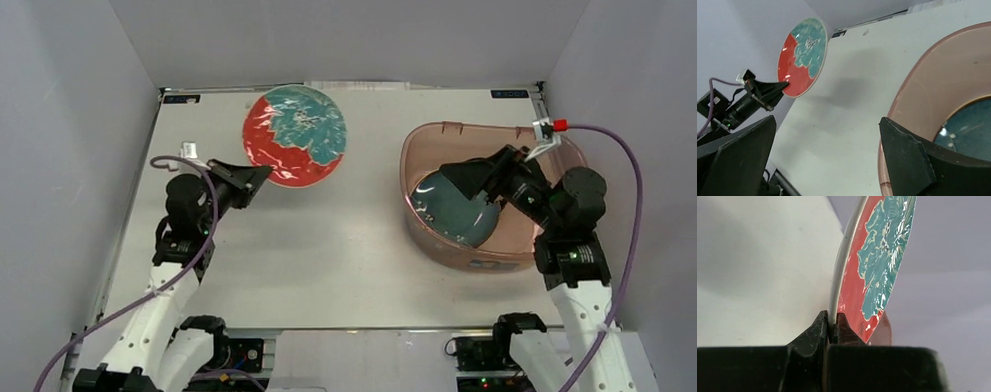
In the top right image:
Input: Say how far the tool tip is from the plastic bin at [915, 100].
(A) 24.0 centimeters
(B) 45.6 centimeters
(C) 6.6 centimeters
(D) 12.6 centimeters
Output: (A) 24.0 centimeters
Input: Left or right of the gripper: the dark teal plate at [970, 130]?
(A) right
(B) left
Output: (A) right
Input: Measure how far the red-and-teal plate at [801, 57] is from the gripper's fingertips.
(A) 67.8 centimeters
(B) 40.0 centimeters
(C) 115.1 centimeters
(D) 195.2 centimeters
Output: (B) 40.0 centimeters
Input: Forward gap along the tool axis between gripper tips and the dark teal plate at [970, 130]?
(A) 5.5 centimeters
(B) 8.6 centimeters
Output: (B) 8.6 centimeters
